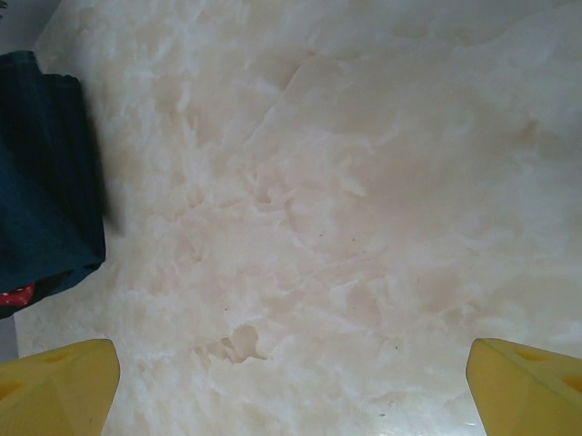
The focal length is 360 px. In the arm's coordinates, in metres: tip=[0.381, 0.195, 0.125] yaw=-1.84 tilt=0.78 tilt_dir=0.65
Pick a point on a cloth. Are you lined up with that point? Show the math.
Cloth: at (51, 222)
Going straight down, the gripper lands at: (429, 288)
Error right in the picture ≈ -0.313 m
Error up in the picture ≈ 0.032 m
Picture right, in the arm's axes = (cos(yaw), sin(yaw)) = (cos(-1.84), sin(-1.84)) = (-0.266, -0.964)
Picture up, in the arm's axes = (-sin(yaw), cos(yaw)) = (0.964, -0.266)
Move = error right × picture right + error up × picture up = -0.313 × (-0.266, -0.964) + 0.032 × (0.964, -0.266) = (0.114, 0.293) m
New position = tip + move = (0.381, 0.195) + (0.114, 0.293) = (0.495, 0.488) m
Distance to move = √(0.114² + 0.293²) = 0.314 m
Lined up (within 0.02 m)? 0.314 ≥ 0.02, so no
